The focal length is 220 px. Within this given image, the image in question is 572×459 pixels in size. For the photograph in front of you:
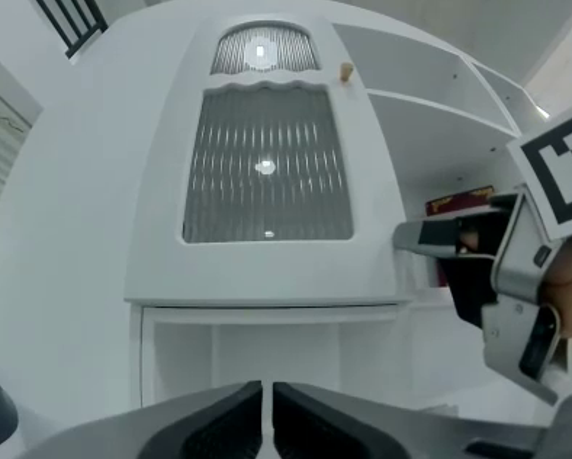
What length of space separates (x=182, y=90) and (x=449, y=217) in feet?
1.251

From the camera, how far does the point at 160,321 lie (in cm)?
19.1

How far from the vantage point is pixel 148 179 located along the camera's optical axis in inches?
9.35

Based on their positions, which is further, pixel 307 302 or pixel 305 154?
pixel 305 154

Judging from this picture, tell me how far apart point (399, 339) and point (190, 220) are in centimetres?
25.8

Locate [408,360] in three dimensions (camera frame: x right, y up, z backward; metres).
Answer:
(0.133, -0.132, -0.190)

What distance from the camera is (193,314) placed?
193 millimetres

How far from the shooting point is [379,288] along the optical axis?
198mm

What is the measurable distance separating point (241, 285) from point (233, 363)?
0.925 ft

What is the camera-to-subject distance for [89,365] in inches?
13.15

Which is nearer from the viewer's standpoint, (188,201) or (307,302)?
(307,302)

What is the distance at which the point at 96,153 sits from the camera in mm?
582

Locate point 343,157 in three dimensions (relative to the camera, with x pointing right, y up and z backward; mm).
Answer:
(68, 87, -262)

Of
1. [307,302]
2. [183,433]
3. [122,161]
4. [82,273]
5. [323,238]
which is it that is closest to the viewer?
[183,433]

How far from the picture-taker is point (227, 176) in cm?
25.1

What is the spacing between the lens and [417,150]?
453 millimetres

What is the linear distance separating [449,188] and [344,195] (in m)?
0.517

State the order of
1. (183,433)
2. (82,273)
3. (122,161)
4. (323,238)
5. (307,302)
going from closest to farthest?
1. (183,433)
2. (307,302)
3. (323,238)
4. (82,273)
5. (122,161)

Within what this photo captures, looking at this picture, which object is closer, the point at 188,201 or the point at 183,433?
the point at 183,433

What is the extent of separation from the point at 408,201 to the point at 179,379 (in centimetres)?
62.8

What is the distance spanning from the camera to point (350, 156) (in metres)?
0.259

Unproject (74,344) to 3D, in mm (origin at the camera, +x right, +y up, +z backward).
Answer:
(-524, -262, -350)

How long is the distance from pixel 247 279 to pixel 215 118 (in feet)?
0.756
